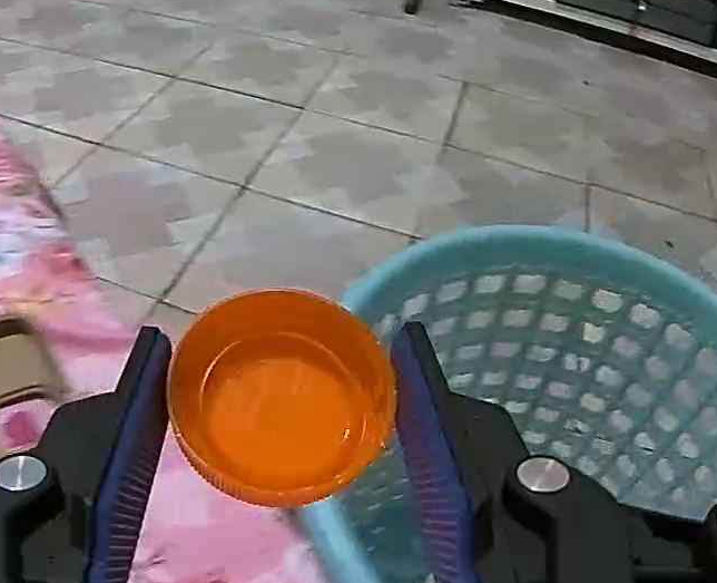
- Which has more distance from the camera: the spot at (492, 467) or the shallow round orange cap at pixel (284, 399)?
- the shallow round orange cap at pixel (284, 399)
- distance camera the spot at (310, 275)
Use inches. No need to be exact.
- 41 in
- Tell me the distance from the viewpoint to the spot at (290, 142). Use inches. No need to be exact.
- 51 in
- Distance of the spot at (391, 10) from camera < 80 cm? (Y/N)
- N
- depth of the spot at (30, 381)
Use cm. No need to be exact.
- 27 cm
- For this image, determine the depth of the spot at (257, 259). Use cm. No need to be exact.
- 105 cm
